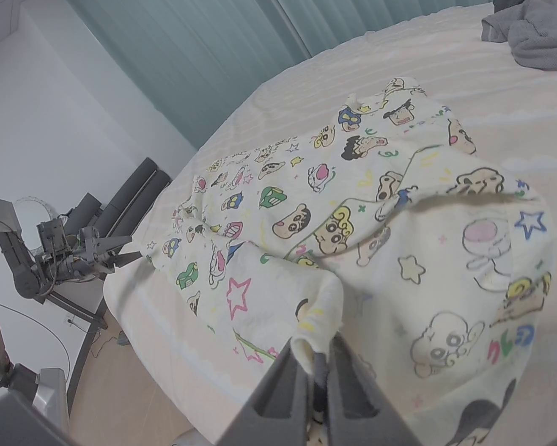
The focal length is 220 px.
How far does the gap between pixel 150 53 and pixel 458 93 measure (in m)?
2.312

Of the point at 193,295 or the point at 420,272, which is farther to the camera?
the point at 193,295

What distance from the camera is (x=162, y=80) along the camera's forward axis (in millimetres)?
1725

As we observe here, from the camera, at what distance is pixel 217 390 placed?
0.170m

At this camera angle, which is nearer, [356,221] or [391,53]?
[356,221]

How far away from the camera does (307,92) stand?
0.591 metres

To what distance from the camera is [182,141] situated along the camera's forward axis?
2.275 m

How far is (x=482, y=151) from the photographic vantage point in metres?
0.149

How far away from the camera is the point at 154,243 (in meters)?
0.448

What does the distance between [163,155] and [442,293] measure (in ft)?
8.338

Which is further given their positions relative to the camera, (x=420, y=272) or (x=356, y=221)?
(x=356, y=221)

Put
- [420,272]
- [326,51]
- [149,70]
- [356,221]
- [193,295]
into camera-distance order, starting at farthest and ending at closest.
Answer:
[149,70] → [326,51] → [193,295] → [356,221] → [420,272]

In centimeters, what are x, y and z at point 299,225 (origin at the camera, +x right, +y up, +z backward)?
(2.3, -0.3, -23.7)

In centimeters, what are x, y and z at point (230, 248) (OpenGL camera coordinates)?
(-5.7, -3.0, -25.8)

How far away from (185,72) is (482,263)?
2229mm

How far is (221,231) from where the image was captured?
344mm

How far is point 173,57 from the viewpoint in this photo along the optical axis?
1517mm

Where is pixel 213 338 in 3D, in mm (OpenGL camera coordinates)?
(-68, -116, -206)

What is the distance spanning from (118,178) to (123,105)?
0.719m

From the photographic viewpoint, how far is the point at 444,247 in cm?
12.8

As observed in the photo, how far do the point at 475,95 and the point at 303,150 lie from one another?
0.887 feet

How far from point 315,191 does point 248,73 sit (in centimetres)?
170.2

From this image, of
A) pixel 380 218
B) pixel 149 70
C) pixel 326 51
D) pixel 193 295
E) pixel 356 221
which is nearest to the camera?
pixel 380 218
